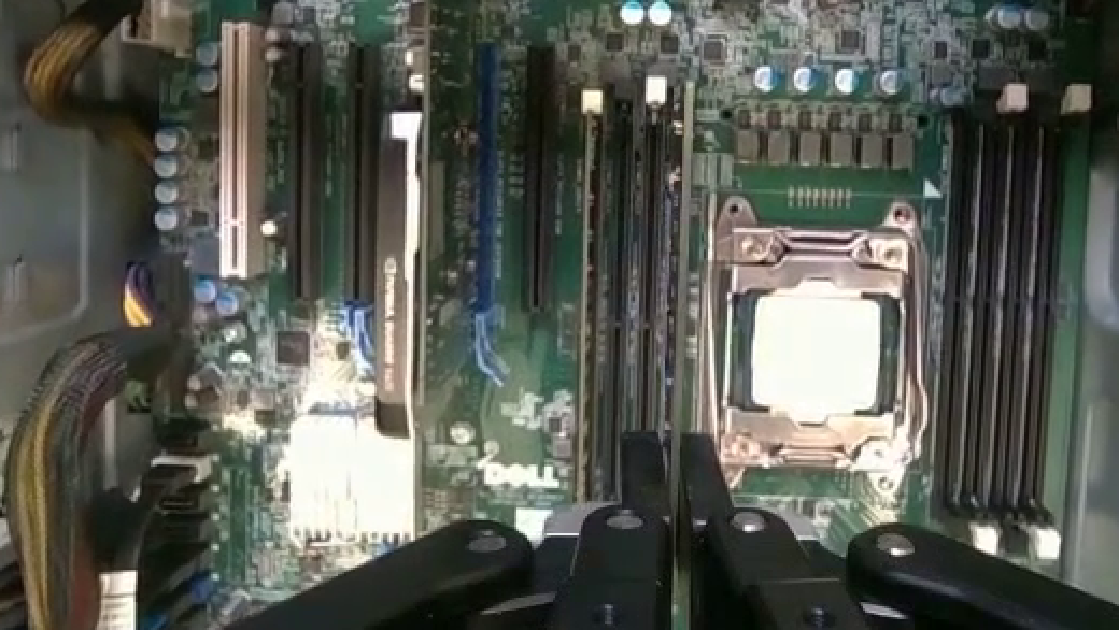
(1) The CPU socket — how wide is it in reality? A rough figure will do.
Solution: about 7 cm
